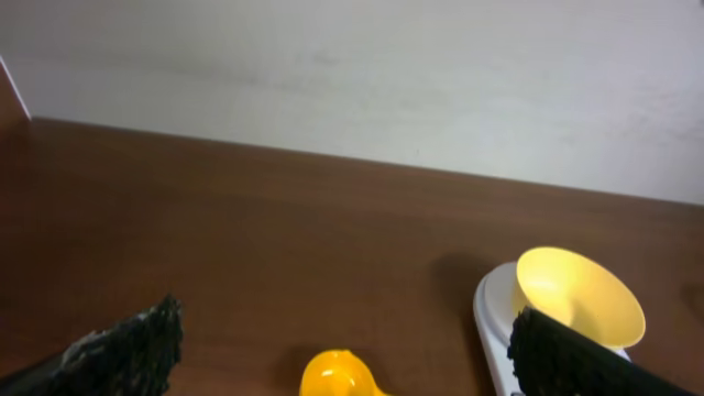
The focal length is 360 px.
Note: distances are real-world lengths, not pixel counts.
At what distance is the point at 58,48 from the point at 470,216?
2.356 ft

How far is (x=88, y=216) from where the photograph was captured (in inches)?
18.21

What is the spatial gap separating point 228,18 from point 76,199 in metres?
0.339

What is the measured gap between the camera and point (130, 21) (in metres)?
0.544

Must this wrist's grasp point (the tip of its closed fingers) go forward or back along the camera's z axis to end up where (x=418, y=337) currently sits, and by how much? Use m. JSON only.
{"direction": "forward", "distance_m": 0.290}

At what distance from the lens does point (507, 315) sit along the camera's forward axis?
1.230 feet

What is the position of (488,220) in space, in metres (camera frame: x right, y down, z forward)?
(0.219, 0.035, 0.573)

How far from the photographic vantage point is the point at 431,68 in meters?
0.573

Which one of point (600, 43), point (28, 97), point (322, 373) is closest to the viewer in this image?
point (322, 373)

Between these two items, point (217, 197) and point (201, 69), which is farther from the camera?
point (201, 69)

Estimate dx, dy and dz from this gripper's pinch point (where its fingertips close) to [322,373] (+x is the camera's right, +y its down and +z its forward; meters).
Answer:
(-0.026, 0.122, 0.221)

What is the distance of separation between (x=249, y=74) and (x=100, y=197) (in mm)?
288

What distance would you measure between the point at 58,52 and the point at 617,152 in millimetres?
978

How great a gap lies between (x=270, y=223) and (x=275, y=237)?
2.9 cm

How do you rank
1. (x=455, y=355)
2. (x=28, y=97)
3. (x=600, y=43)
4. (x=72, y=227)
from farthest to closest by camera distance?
(x=28, y=97)
(x=600, y=43)
(x=72, y=227)
(x=455, y=355)

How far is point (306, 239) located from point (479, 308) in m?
0.231

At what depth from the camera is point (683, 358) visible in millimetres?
408

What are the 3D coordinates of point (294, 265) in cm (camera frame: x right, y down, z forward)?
(-7.2, 8.3, 44.3)

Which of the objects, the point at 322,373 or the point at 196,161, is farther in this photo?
the point at 196,161

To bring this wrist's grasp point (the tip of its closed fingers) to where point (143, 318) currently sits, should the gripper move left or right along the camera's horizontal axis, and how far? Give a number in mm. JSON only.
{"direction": "left", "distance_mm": 46}

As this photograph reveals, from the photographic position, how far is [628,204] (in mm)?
677

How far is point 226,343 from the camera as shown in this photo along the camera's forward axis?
350mm

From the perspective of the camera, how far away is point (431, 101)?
60.4cm

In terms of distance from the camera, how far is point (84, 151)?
576mm

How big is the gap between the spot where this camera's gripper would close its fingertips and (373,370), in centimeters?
28.7

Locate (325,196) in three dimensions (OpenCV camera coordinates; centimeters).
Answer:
(-4.4, -0.4, 56.6)
